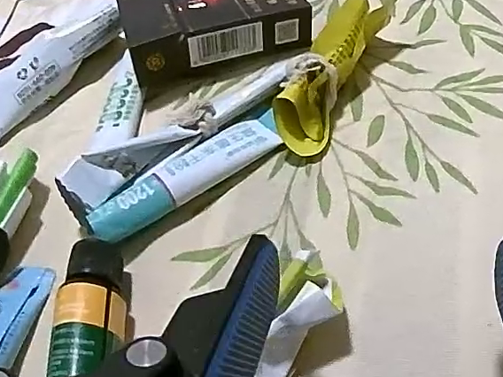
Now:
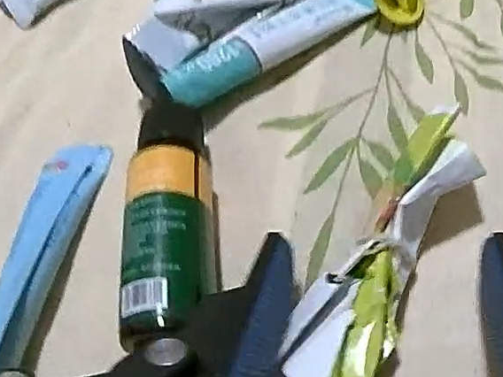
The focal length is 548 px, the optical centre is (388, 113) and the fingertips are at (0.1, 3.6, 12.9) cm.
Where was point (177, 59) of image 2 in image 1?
[102, 197]
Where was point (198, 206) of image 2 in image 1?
[107, 336]
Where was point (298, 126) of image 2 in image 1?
[206, 259]
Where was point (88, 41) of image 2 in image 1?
[41, 166]
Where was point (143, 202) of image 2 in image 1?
[62, 330]
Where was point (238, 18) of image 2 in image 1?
[161, 153]
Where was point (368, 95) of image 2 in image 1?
[268, 229]
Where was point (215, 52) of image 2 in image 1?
[133, 191]
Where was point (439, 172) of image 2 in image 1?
[289, 314]
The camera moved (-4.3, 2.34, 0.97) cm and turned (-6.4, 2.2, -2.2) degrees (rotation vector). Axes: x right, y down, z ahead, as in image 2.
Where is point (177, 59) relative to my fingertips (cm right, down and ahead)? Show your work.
Same point in image 1: (102, 197)
Lens distortion: too large to triangulate
Estimated depth ≈ 16.5 cm
Right of the camera ≈ -6.7 cm
Down from the camera ≈ -1.7 cm
From the fingertips = (right, down, depth) − fingertips = (-6.7, -1.7, 16.5) − (0.1, 3.6, 12.9) = (-6.8, -5.3, 3.6) cm
Between the fingers? no
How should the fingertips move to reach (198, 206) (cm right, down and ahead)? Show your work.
Same point in image 1: (107, 336)
Lens distortion: too large to triangulate
Estimated depth ≈ 13.0 cm
Right of the camera ≈ -4.7 cm
Down from the camera ≈ 2.3 cm
From the fingertips = (right, down, depth) − fingertips = (-4.7, 2.3, 13.0) − (0.1, 3.6, 12.9) = (-4.8, -1.3, 0.1) cm
Between the fingers? maybe
